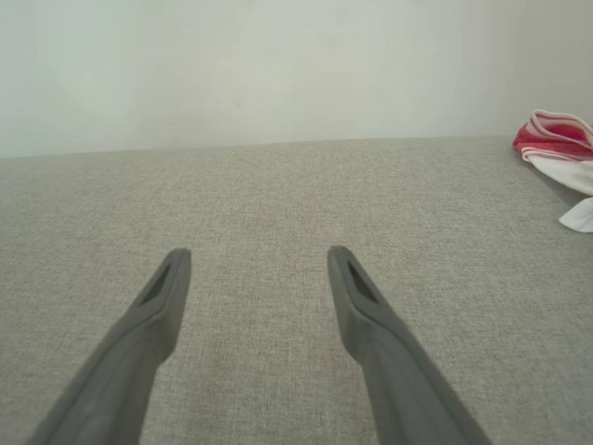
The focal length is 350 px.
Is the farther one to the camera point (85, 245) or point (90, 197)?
point (90, 197)

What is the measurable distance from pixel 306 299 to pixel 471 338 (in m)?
0.072

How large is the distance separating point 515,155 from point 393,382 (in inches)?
11.30

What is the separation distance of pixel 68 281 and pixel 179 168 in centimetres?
14.6

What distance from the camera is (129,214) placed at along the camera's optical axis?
9.10 inches

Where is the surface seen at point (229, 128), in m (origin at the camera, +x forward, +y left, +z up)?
(0.491, 0.096, 0.133)

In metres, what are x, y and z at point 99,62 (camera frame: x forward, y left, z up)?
(0.452, 0.264, 0.215)

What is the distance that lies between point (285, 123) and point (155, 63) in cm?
18.8

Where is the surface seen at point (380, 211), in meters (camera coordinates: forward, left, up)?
(0.223, -0.053, 0.007)

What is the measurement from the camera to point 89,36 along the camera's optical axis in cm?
43.5

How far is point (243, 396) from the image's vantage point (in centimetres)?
12.7

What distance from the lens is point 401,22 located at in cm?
41.2

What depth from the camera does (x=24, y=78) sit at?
1.532ft

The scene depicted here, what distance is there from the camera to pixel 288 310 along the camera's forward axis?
0.523 ft

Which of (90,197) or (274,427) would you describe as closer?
(274,427)

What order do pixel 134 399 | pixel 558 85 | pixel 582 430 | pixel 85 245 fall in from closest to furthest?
1. pixel 134 399
2. pixel 582 430
3. pixel 85 245
4. pixel 558 85

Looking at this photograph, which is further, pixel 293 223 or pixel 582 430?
pixel 293 223

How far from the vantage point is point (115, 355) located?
0.067 m

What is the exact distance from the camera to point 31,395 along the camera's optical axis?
0.128 metres

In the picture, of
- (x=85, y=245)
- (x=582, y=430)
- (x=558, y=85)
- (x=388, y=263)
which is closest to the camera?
(x=582, y=430)

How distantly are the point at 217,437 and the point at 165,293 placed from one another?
0.067m

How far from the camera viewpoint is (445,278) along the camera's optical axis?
0.566 feet

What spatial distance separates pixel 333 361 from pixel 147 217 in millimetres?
159
